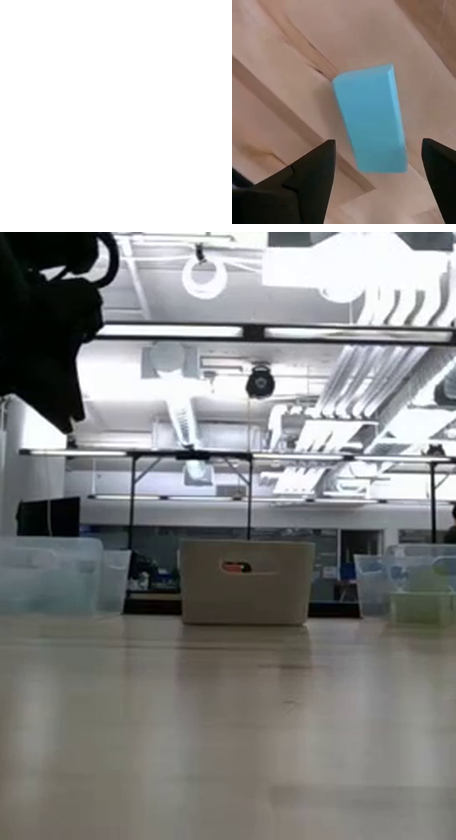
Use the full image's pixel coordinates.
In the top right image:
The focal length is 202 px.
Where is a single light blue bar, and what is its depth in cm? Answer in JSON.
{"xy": [370, 118], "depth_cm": 10.7}
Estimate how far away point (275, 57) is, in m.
0.118
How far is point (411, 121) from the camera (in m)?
0.119
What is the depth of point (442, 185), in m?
0.083
